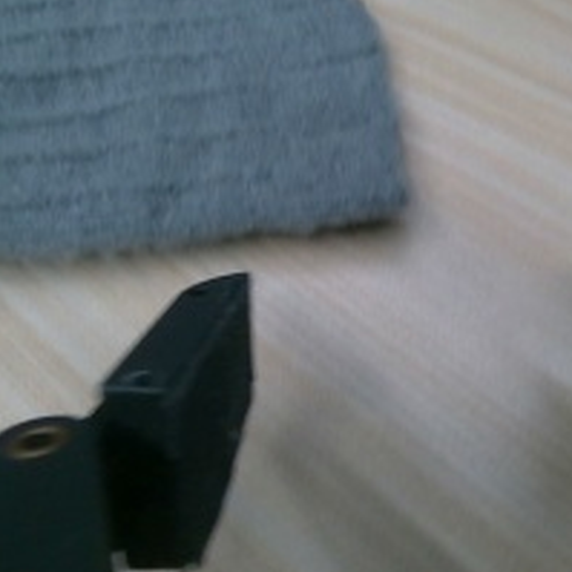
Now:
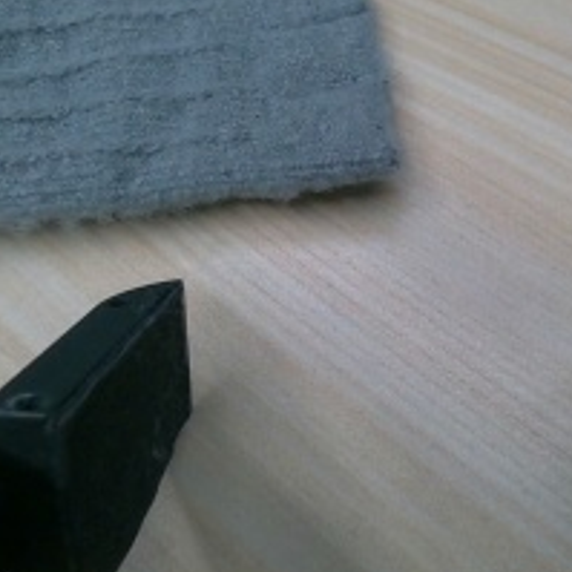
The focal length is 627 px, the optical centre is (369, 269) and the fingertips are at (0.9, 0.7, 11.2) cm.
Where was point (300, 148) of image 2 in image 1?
[317, 185]
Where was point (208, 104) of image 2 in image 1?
[232, 143]
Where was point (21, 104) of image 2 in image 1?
[62, 144]
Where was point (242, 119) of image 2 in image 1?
[264, 157]
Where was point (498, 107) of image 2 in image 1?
[499, 144]
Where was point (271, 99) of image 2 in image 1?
[290, 138]
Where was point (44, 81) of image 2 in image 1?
[82, 122]
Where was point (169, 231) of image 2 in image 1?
[197, 261]
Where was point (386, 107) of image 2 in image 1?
[396, 146]
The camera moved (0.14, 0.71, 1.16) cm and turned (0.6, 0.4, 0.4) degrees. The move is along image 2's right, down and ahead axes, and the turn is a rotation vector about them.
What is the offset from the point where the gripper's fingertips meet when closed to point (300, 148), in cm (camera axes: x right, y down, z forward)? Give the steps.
Match in image 1: (317, 185)
Lens distortion: small
With the camera's turn undone = (317, 185) rotated by (-0.6, -0.4, -0.4) degrees = (312, 192)
Shift in y = 192 - 148 = 44 px
Pixels from centre = 192 - 269 = -77 px
Depth = (focal length × move down - pixels from centre × move ahead) / shift = (627 × 0.71 - (-77) × 1.16) / 44 = (445.17 - (-89.32)) / 44 = 534.49 / 44 = 12.1 cm
Right of the camera = (x - centre x) × depth / focal length = (300 - 369) × 12.1 / 627 = -1.3 cm
Down from the camera = (y - centre y) × depth / focal length = (148 - 269) × 12.1 / 627 = -2.3 cm
From the fingertips = (right, down, depth) - fingertips = (-1.3, -2.3, 12.1) - (0.9, 0.7, 11.2) = (-2.2, -3.0, 0.9) cm
Between the fingers? no
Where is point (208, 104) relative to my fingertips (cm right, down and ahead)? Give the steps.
Match in image 1: (232, 143)
Lens distortion: small
With the camera's turn undone = (232, 143) rotated by (-0.6, -0.4, -0.4) degrees = (227, 151)
Shift in y = 151 - 104 = 47 px
Pixels from centre = 151 - 269 = -118 px
Depth = (focal length × move down - pixels from centre × move ahead) / shift = (627 × 0.71 - (-118) × 1.16) / 47 = (445.17 - (-136.88)) / 47 = 582.05 / 47 = 12.4 cm
Right of the camera = (x - centre x) × depth / focal length = (208 - 369) × 12.4 / 627 = -3.2 cm
Down from the camera = (y - centre y) × depth / focal length = (104 - 269) × 12.4 / 627 = -3.3 cm
From the fingertips = (right, down, depth) - fingertips = (-3.2, -3.3, 12.4) - (0.9, 0.7, 11.2) = (-4.1, -4.0, 1.2) cm
Between the fingers? no
